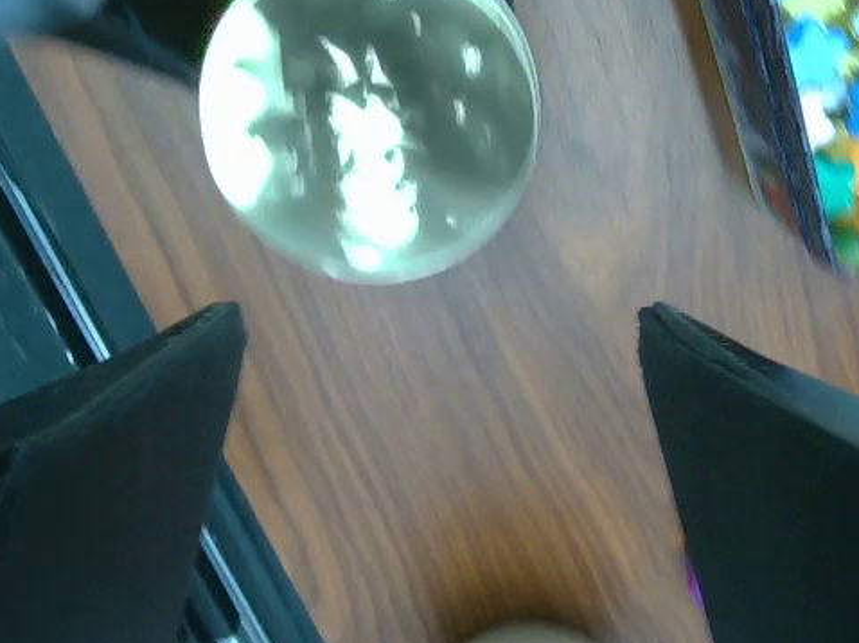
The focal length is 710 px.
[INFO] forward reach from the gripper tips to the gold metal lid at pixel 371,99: 2.0 inches
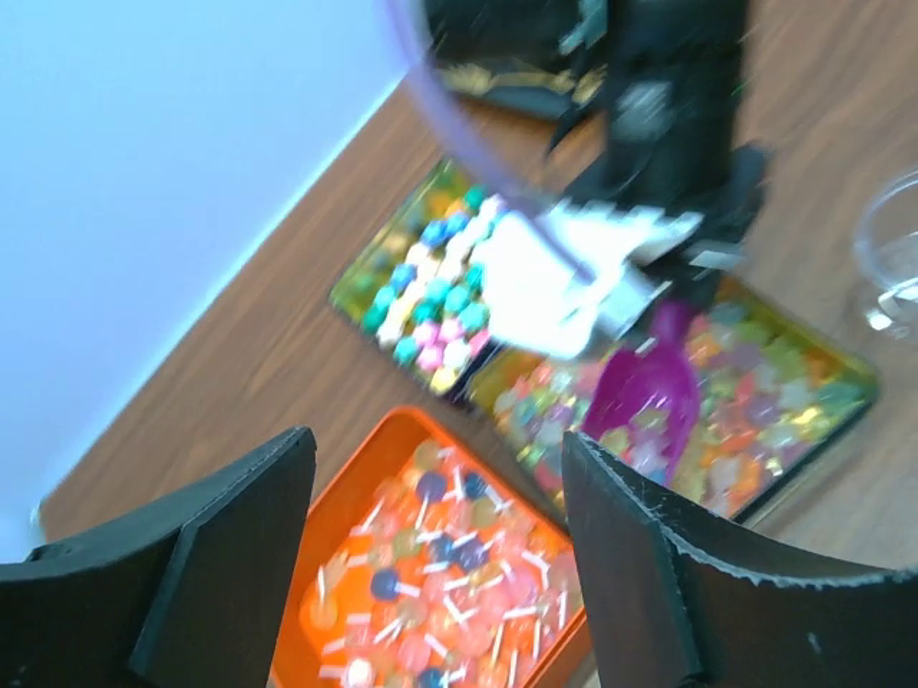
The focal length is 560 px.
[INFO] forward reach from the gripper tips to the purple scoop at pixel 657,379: 4.7 inches
